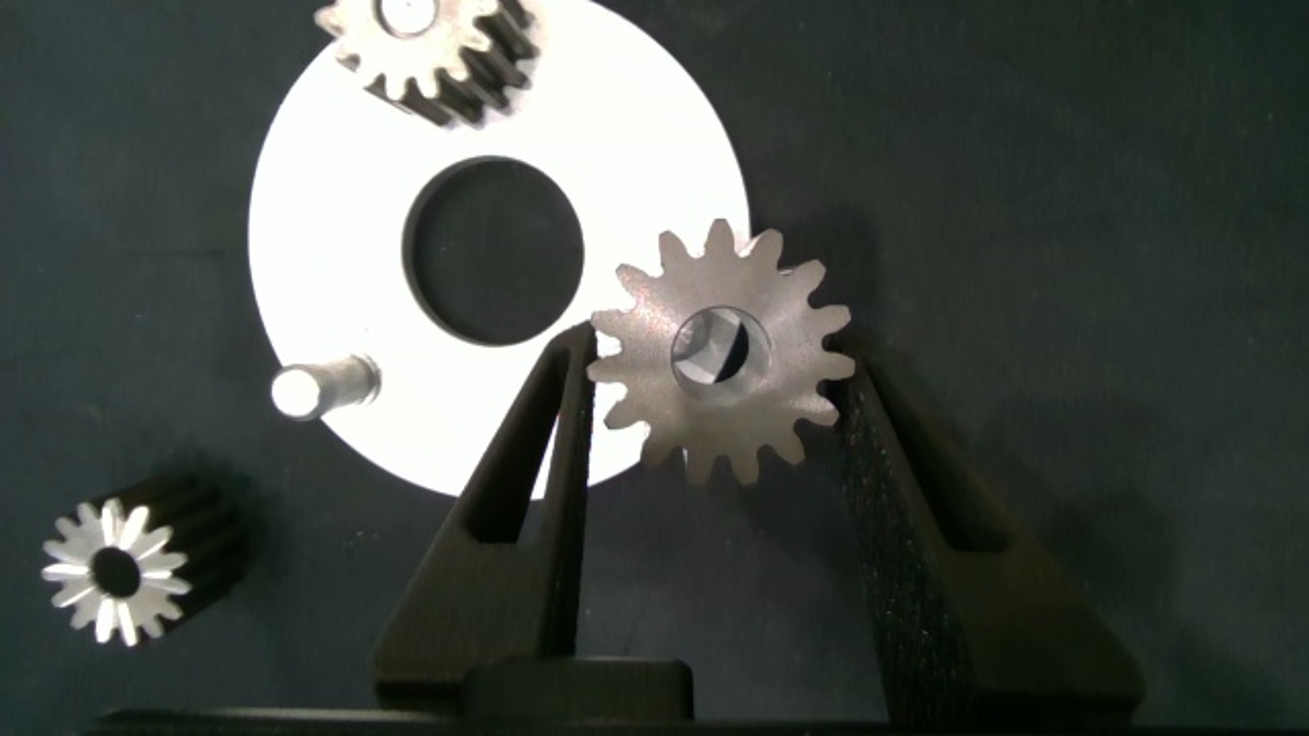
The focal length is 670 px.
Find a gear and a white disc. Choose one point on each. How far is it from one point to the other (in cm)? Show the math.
Gear: at (725, 389), depth: about 10.9 cm
White disc: at (616, 129), depth: about 17.1 cm
Offset across the image: about 6.8 cm
Depth offset = 17.1 - 10.9 = 6.2 cm
Straight-line distance = sqrt(offset across the image^2 + depth offset^2) = sqrt(6.8^2 + 6.2^2) = 9.2 cm
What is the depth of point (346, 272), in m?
0.182
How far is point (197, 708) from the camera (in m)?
0.210
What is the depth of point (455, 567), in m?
0.073
